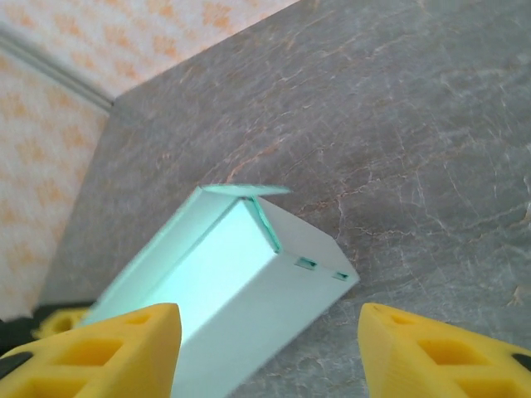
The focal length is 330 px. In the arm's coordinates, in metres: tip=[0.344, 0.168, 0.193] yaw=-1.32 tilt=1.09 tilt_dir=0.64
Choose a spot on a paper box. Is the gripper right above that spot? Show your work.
Paper box: at (250, 273)
Spot straight below the gripper: (422, 352)
Offset right in the image ≈ -0.042 m
Offset up in the image ≈ 0.029 m
Image right, in the arm's axes = (cos(yaw), sin(yaw)) = (cos(-1.32), sin(-1.32)) = (0.248, -0.969)
Image up, in the arm's axes = (-sin(yaw), cos(yaw)) = (0.969, 0.248)
Move = offset right × image right + offset up × image up = -0.042 × (0.248, -0.969) + 0.029 × (0.969, 0.248) = (0.018, 0.048) m
Target = tip + move = (0.344, 0.168) + (0.018, 0.048) = (0.362, 0.216) m
Distance to move = √(0.018² + 0.048²) = 0.051 m
Lined up (within 0.02 m)? 0.051 ≥ 0.02, so no
